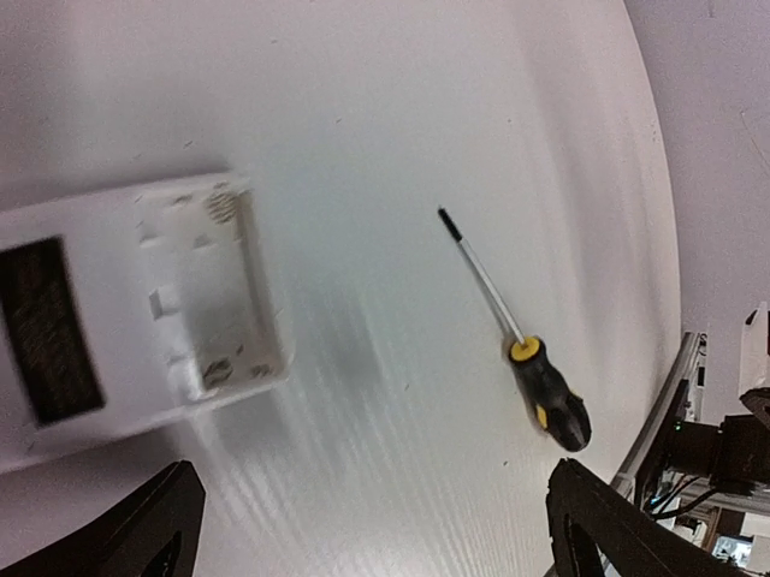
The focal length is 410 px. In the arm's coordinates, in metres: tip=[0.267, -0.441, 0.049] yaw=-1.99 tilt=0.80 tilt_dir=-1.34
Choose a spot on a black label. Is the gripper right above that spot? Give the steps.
Black label: at (36, 295)
Spot straight below the gripper: (302, 449)
Gap right in the image ≈ -0.073 m
Gap up in the image ≈ 0.050 m
Image right, in the arm's axes = (cos(yaw), sin(yaw)) = (cos(-1.99), sin(-1.99)) = (-0.407, -0.913)
Image up, in the arm's axes = (-sin(yaw), cos(yaw)) = (0.913, -0.407)
Move = gap right × image right + gap up × image up = -0.073 × (-0.407, -0.913) + 0.050 × (0.913, -0.407) = (0.075, 0.046) m
Goal = tip + move = (0.267, -0.441) + (0.075, 0.046) = (0.342, -0.395) m
Length of the move = √(0.075² + 0.046²) = 0.088 m
Lined up (within 0.02 m)? 0.088 ≥ 0.02, so no
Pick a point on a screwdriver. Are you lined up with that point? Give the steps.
Screwdriver: at (560, 409)
Spot straight below the gripper: (302, 449)
Gap right in the image ≈ 0.127 m
Gap up in the image ≈ -0.010 m, after correcting for the viewing angle (in raw pixels, the point is above the landing spot)
Image right, in the arm's axes = (cos(yaw), sin(yaw)) = (cos(-1.99), sin(-1.99)) = (-0.407, -0.913)
Image up, in the arm's axes = (-sin(yaw), cos(yaw)) = (0.913, -0.407)
Move = gap right × image right + gap up × image up = 0.127 × (-0.407, -0.913) + (-0.010) × (0.913, -0.407) = (-0.061, -0.112) m
Goal = tip + move = (0.267, -0.441) + (-0.061, -0.112) = (0.206, -0.553) m
Length of the move = √((-0.061)² + (-0.112)²) = 0.128 m
Lined up (within 0.02 m)? 0.128 ≥ 0.02, so no
